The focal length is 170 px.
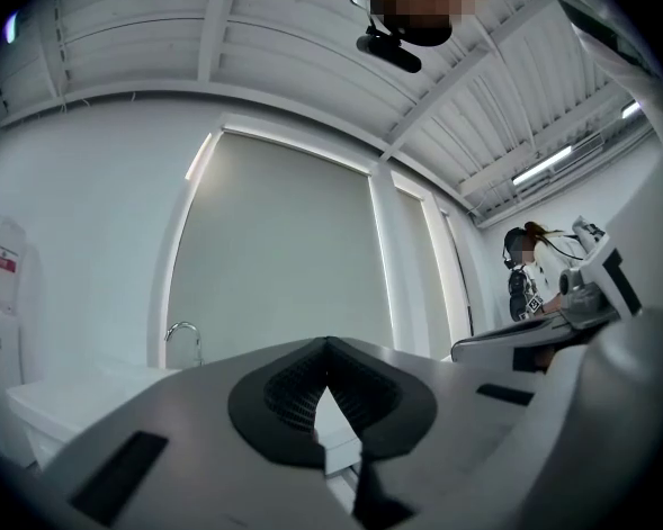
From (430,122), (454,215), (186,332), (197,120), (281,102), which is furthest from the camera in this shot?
(454,215)

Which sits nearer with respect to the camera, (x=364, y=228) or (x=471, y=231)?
(x=364, y=228)

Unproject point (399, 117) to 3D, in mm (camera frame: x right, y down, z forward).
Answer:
(721, -1512, 1342)

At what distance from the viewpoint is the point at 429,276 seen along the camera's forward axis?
1765 millimetres

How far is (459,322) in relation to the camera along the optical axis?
1.715m

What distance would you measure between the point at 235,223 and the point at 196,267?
35.4cm

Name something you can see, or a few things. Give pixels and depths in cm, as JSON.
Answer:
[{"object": "faucet", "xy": [198, 340], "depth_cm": 52.0}]

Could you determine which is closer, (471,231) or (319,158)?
(319,158)

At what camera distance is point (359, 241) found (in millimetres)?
1385

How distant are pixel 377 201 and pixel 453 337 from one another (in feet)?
5.881

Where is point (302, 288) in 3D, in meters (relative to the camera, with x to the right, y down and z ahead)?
(-0.182, 0.149, 1.041)

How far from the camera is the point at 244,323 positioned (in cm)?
82.9

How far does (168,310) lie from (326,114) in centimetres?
182.2

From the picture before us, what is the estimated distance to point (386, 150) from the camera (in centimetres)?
155.2

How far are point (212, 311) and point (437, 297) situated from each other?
2.062m

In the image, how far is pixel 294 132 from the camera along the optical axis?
47.67 inches

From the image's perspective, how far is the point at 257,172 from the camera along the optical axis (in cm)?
110.1

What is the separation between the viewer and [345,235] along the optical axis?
1325mm
